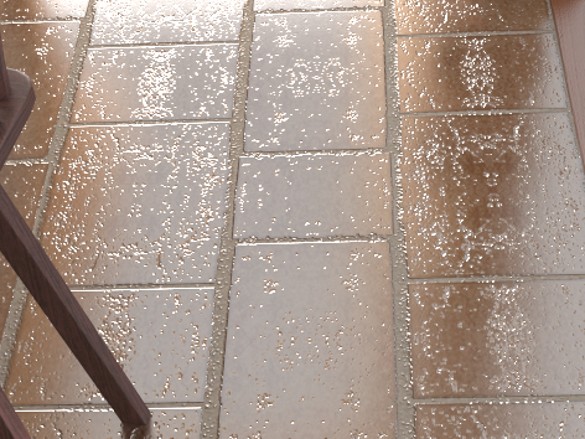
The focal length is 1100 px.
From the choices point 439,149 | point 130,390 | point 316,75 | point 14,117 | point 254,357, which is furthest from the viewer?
point 316,75

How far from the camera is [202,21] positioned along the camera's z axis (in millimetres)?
2986

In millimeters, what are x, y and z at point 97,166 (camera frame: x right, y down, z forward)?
(-465, -125, 2640)

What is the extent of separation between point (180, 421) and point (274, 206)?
0.58 meters

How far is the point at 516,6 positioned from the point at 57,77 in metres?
1.22

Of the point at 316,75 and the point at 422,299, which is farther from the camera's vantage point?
the point at 316,75

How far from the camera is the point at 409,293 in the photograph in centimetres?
232

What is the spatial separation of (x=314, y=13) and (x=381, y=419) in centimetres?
128

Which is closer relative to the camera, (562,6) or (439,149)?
(439,149)

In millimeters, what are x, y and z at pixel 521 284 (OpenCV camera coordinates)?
(483, 138, 2307)

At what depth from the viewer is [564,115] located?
8.65 feet

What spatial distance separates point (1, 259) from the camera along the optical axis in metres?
2.46

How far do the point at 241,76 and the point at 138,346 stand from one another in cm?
85

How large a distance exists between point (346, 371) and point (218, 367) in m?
0.26

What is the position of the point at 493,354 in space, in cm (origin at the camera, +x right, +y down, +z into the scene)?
(40, 27, 219)

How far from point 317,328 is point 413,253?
0.28 m

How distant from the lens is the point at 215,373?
2217mm

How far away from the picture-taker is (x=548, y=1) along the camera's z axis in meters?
2.93

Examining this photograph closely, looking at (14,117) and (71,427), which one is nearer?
(14,117)

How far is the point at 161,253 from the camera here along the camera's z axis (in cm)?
244

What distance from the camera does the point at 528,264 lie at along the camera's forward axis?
2340mm

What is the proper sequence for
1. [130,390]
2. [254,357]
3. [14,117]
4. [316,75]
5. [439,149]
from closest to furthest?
[14,117] → [130,390] → [254,357] → [439,149] → [316,75]

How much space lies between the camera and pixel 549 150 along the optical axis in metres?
2.56
